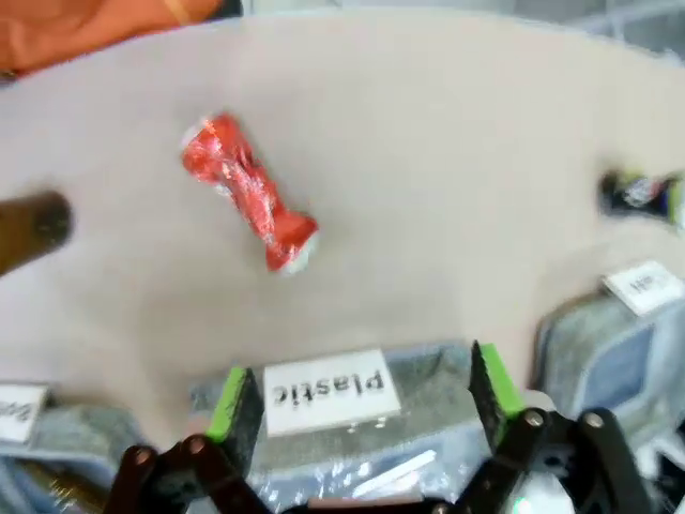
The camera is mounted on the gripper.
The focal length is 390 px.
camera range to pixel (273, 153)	30.2 cm
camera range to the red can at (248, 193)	26.7 cm
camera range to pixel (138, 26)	27.0 cm
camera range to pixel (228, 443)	10.0 cm
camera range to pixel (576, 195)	36.3 cm
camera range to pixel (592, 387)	43.2 cm
